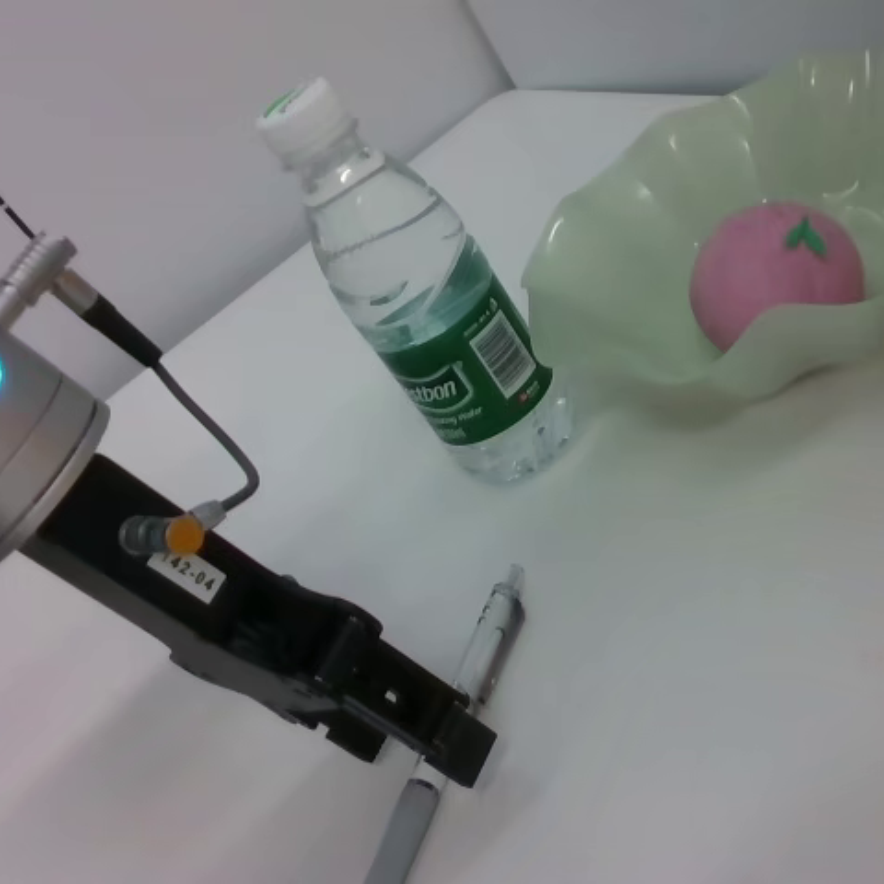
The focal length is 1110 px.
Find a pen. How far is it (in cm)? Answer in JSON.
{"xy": [407, 827], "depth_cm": 35.8}
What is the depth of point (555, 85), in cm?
83.5
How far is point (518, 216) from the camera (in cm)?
69.3
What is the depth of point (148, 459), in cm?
68.9
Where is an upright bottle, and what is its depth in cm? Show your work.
Location: (418, 314)
Edges: (282, 96), (544, 467)
Apparent size = √((544 − 282)² + (467 − 96)²) = 454 px
Physical size ≈ 18.0 cm
Distance from the camera = focal length × physical size / apparent size = 1110 × 18.0 / 454 = 44.0 cm
